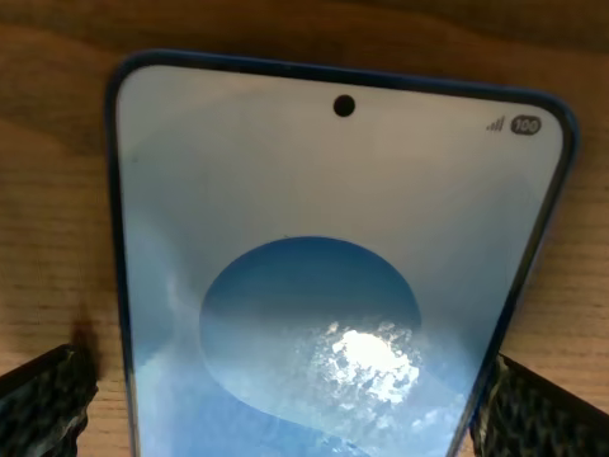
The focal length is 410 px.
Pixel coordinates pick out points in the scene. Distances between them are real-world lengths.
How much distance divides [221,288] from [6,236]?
4.6cm

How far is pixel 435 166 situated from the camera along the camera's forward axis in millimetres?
73

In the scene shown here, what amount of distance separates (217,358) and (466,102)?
0.068 m

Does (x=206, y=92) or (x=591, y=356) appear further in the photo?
(x=591, y=356)

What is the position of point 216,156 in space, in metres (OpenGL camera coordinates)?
(-0.015, 0.012, -0.070)

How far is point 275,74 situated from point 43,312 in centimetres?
7.2

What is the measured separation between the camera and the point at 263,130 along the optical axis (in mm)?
69

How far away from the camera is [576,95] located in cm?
7.2

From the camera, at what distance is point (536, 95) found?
72mm

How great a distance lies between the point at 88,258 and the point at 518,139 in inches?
3.33

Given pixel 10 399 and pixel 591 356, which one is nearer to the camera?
pixel 10 399

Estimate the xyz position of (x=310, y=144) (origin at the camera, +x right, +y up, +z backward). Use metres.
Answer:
(0.001, 0.014, -0.070)

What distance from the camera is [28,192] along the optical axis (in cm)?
7.7

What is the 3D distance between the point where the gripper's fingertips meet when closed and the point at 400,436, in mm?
31

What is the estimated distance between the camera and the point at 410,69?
7.0cm

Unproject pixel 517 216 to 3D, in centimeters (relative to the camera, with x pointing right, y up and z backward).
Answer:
(3.9, 0.2, -7.8)

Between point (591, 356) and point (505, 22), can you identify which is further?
point (591, 356)

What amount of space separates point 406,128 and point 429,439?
0.236 ft

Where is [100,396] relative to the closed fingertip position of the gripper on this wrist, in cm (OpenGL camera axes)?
(-4.4, -0.7, -0.3)

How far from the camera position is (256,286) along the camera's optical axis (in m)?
0.079

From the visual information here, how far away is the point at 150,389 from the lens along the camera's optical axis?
0.090 metres

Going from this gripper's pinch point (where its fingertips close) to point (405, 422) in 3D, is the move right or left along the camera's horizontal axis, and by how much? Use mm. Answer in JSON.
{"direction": "right", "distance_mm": 29}

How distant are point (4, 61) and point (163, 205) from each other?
36mm

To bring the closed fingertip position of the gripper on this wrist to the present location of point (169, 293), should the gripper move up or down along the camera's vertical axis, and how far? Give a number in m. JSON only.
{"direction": "up", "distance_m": 0.021}

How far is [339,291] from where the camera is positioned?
0.080m
